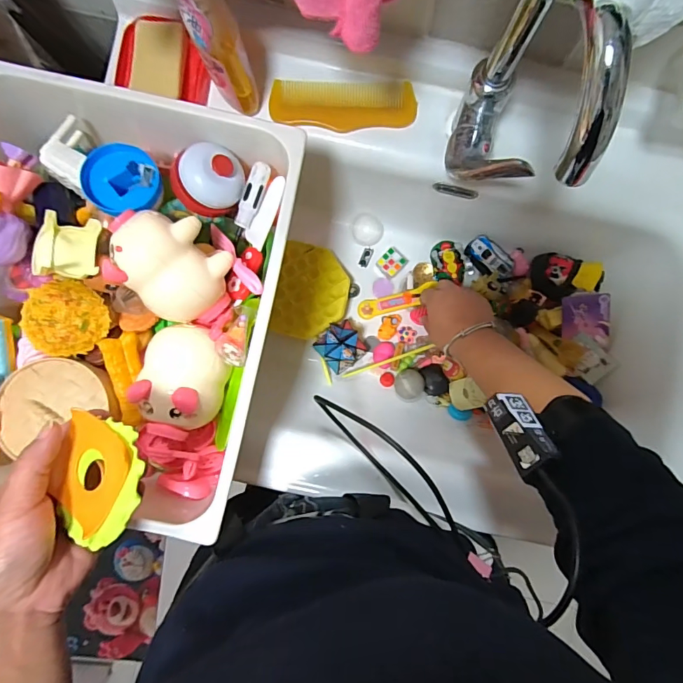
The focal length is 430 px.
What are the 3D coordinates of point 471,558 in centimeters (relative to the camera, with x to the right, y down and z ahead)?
(11.1, 18.4, 35.4)

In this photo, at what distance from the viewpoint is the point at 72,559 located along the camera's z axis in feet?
0.96

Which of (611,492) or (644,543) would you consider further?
(611,492)

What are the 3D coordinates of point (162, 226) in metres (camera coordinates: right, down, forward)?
(-0.142, -0.091, 0.362)

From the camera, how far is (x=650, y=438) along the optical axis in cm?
47.2

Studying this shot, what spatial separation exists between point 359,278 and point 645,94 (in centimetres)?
38.2

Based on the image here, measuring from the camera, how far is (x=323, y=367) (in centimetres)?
58.7

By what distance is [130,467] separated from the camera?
275 millimetres

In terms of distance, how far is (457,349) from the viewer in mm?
472

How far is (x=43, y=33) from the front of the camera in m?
0.57

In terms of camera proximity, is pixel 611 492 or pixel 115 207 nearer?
pixel 611 492

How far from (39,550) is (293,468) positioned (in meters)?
0.24

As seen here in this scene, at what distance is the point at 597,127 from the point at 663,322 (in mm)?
331

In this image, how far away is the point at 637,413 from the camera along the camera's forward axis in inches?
19.02

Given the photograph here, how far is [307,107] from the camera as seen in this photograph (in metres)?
0.50

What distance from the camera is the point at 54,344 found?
41.1 centimetres

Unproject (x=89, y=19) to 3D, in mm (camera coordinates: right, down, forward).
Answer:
(-328, -422, 607)

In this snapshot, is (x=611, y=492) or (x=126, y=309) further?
(x=126, y=309)

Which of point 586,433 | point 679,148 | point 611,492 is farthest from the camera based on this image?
point 679,148

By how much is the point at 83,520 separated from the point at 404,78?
1.664ft

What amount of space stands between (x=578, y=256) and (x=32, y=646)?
645 mm

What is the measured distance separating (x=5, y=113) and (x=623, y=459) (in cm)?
56.8

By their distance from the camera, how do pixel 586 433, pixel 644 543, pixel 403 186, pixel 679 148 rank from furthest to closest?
1. pixel 403 186
2. pixel 679 148
3. pixel 586 433
4. pixel 644 543
